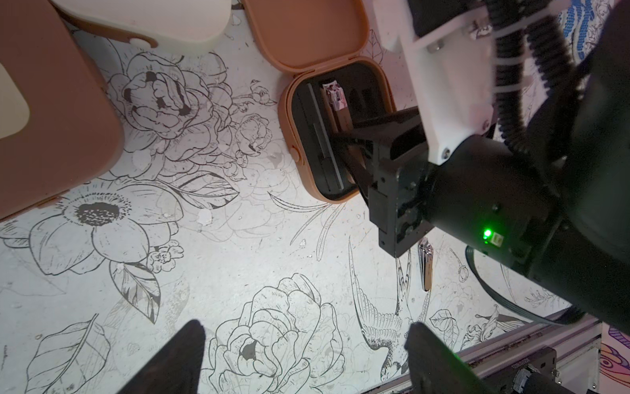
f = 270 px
(1) Could you estimate how far point (310, 187) is from the camera?
Solution: 23.2 centimetres
(2) Depth of point (160, 113) from the viewer?
Solution: 18.5 centimetres
(3) From the camera, how far is point (541, 314)?
Solution: 45.2 centimetres
